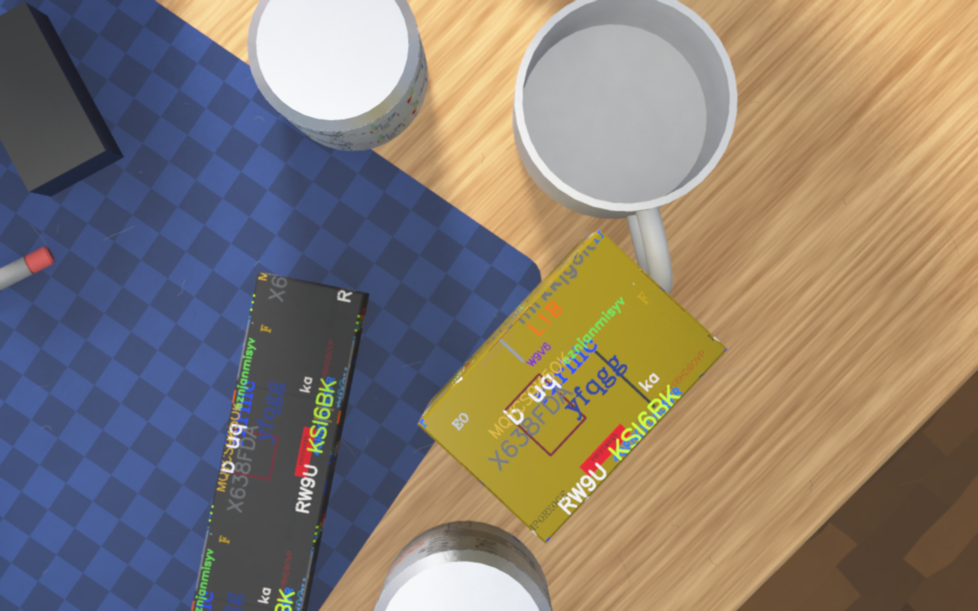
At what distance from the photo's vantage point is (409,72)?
788 millimetres

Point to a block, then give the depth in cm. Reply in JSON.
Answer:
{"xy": [47, 108], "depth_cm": 86.4}

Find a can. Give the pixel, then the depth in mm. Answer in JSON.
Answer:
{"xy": [340, 67], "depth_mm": 786}

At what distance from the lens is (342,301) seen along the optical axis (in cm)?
86.8

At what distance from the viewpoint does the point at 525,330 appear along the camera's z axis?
744 millimetres

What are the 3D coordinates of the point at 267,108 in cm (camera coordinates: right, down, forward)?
(-9.8, -8.7, 90.8)

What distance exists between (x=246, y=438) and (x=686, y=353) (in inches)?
8.53

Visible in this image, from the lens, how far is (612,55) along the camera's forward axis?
35.59 inches

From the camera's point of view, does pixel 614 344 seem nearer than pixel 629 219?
Yes

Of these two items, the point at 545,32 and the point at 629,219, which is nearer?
the point at 545,32

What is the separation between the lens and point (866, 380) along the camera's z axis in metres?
0.909

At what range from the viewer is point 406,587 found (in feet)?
2.624

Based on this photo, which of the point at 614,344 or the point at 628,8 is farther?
the point at 628,8

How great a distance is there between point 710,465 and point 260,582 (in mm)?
204

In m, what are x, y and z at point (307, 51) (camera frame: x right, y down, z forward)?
(-0.069, -0.097, 0.786)

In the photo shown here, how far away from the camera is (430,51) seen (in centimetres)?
90.8

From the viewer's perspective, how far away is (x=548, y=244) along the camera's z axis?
909mm

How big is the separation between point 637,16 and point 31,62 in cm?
25.5

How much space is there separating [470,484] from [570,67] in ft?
0.620
